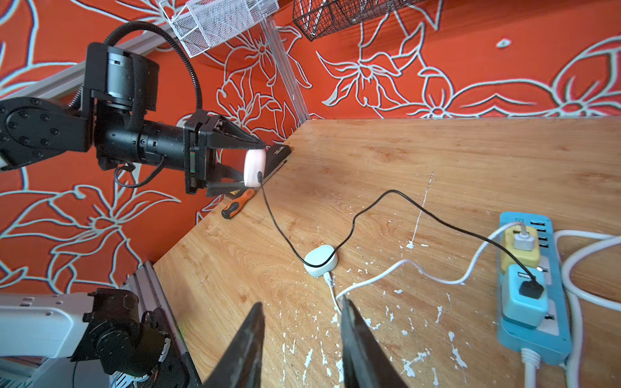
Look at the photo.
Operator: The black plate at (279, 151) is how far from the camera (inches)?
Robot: 29.5
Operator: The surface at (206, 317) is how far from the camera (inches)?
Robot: 16.3
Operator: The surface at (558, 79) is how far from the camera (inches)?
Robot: 16.5
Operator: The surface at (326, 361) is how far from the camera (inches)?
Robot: 11.5
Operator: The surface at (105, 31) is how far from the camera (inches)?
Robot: 19.6
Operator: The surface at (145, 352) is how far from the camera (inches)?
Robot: 13.6
